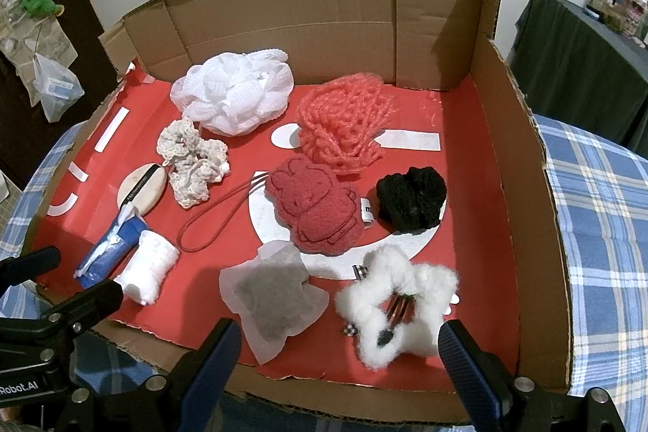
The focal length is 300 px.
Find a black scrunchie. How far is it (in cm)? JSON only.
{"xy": [413, 197], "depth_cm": 15.8}
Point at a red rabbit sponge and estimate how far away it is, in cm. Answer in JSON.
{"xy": [316, 204], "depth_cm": 15.7}
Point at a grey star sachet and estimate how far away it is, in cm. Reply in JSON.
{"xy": [274, 300], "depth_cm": 15.3}
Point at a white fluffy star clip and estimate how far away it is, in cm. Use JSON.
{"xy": [396, 305], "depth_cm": 14.7}
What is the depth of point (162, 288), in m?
0.17
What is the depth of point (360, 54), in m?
0.22
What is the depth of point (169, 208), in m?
0.21
